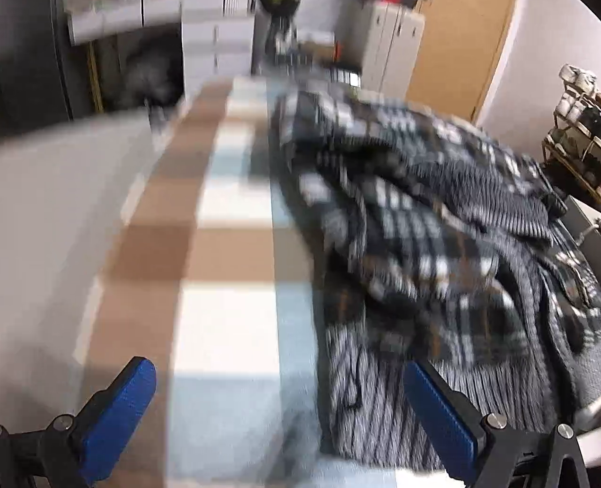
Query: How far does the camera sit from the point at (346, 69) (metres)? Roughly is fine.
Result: roughly 1.11 m
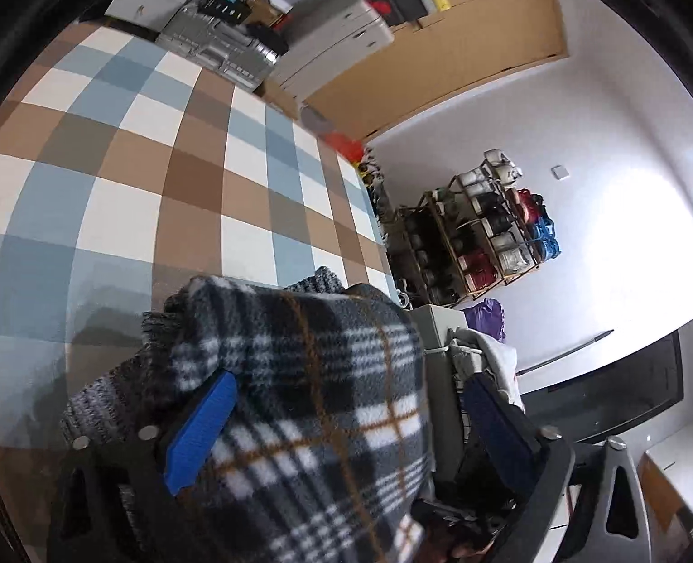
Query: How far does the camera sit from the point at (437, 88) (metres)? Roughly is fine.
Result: roughly 1.72 m
